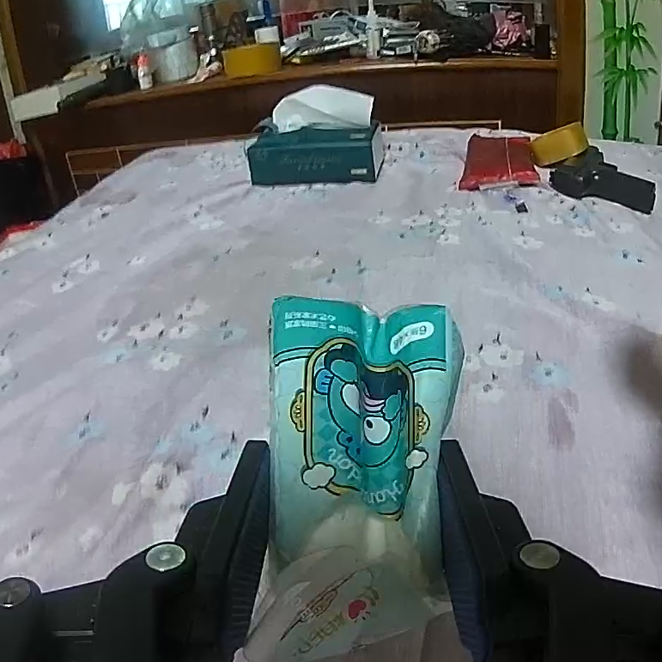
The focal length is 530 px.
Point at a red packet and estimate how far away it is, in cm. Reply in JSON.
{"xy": [496, 160], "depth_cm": 56.1}
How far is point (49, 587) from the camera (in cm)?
19.7
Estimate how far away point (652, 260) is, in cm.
38.7
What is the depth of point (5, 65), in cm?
105.8
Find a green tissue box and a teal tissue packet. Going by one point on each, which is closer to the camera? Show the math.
Green tissue box: at (301, 156), depth ≈ 56.5 cm
Teal tissue packet: at (363, 389), depth ≈ 11.6 cm
Compare the depths: 11.6 < 56.5
Closer: teal tissue packet
